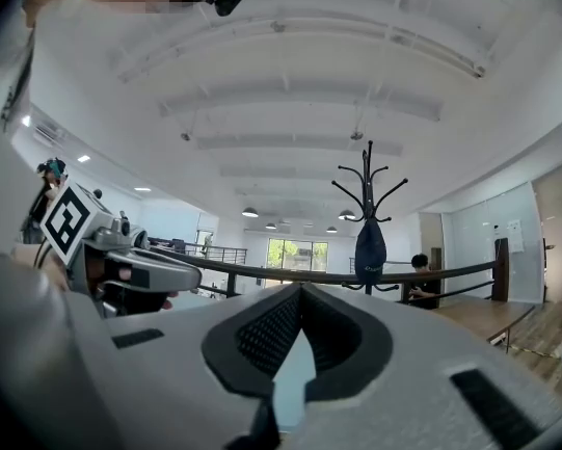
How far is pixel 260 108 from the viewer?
252.5 centimetres

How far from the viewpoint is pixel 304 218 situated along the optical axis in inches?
275.07

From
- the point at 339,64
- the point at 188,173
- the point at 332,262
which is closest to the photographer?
the point at 339,64

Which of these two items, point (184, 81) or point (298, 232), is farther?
point (298, 232)

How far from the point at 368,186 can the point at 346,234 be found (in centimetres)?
679.2

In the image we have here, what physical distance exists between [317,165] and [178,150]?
12.612 ft

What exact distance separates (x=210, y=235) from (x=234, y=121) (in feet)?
15.284

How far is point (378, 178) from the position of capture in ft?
13.349

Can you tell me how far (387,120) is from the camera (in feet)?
7.124

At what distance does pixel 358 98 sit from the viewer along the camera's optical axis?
76.11 inches

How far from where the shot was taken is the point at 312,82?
185.3 centimetres

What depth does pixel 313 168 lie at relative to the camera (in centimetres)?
427.9

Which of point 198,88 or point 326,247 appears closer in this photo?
point 198,88

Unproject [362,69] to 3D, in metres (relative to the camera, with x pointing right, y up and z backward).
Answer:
(1.100, 2.214, -1.416)

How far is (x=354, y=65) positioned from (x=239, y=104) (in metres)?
2.084

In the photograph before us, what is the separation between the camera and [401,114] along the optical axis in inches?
76.63

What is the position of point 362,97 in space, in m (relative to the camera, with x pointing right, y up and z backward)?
(1.312, 2.128, -1.900)

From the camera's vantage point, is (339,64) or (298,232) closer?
(339,64)

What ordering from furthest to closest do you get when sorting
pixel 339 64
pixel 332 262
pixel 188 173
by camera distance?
pixel 332 262 > pixel 188 173 > pixel 339 64

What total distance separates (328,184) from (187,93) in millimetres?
4399

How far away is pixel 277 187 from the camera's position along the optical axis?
548.1 centimetres

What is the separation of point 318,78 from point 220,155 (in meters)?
3.305

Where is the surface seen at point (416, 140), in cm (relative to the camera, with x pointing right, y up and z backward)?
(296.2, 182.4, -241.4)
